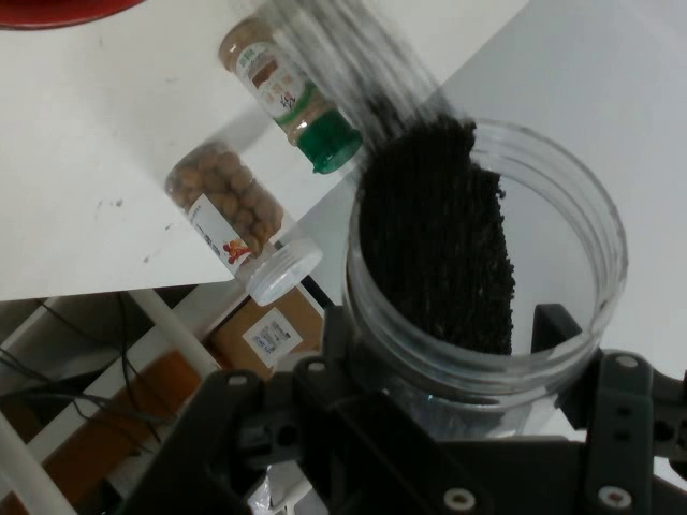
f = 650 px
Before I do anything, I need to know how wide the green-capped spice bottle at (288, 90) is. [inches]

about 1.2 in

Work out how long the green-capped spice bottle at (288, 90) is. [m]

about 0.106 m

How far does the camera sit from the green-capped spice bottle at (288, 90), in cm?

about 39.1 cm

